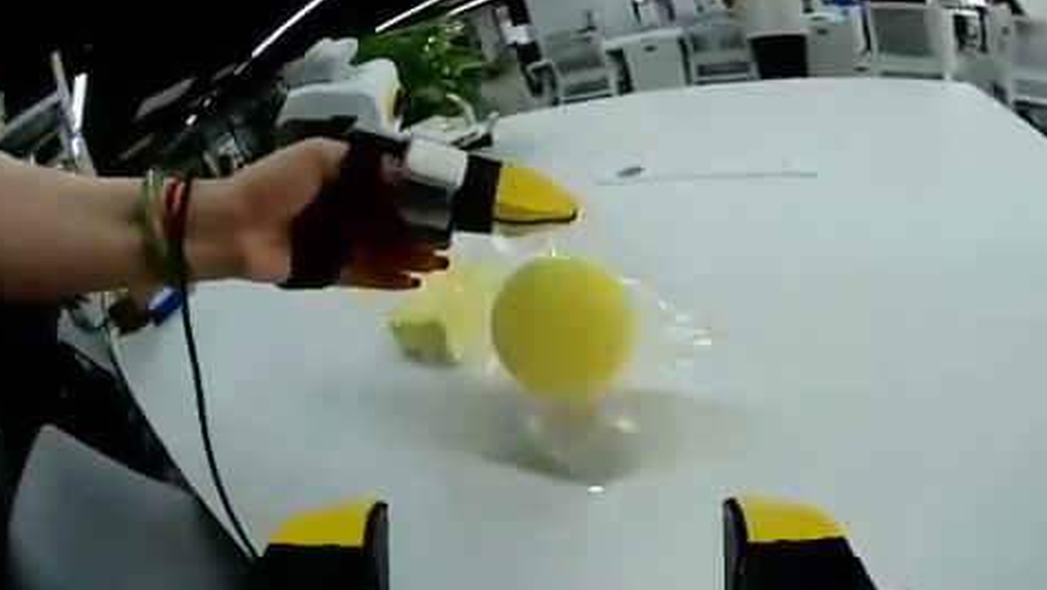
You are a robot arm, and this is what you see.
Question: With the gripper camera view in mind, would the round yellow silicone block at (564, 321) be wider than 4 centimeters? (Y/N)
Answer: Y

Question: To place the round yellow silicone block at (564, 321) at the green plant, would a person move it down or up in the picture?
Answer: up

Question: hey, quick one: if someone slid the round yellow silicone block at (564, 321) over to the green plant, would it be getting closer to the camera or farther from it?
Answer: farther

